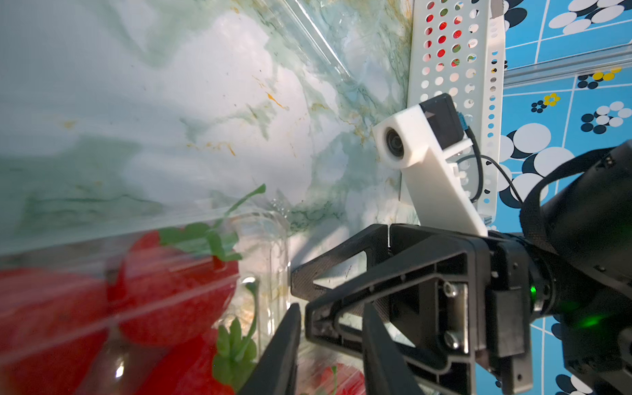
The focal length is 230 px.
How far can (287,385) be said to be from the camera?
0.077m

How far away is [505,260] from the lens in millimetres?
108

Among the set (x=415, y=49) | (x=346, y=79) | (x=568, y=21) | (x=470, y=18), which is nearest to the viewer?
(x=346, y=79)

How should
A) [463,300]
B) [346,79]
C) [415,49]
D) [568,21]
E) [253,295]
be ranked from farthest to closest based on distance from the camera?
1. [568,21]
2. [415,49]
3. [346,79]
4. [253,295]
5. [463,300]

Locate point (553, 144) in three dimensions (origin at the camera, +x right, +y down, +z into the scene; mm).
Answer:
(619, -130, 562)

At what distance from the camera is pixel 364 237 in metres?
0.168

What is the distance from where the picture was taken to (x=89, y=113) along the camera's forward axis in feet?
0.273

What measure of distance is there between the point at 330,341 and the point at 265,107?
0.121 meters

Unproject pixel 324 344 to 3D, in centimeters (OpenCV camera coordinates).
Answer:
(0.4, 6.4, 11.0)

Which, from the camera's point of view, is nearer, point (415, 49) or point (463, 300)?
point (463, 300)

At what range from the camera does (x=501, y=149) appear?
63.4cm

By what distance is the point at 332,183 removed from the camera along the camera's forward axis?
0.184 m

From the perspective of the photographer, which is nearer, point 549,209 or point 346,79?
point 549,209

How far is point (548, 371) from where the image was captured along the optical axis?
0.549 metres

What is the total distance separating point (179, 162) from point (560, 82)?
0.874m

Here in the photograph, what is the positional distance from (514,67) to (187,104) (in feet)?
2.749

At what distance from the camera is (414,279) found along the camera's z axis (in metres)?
0.111

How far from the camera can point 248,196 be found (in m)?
0.131

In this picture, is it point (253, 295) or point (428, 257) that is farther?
point (253, 295)

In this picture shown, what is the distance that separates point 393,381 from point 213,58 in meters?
0.137

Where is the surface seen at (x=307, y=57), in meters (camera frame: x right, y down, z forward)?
(-0.006, -0.090, 0.153)

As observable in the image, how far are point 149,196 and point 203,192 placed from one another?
0.021 metres

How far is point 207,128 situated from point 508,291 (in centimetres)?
16.0
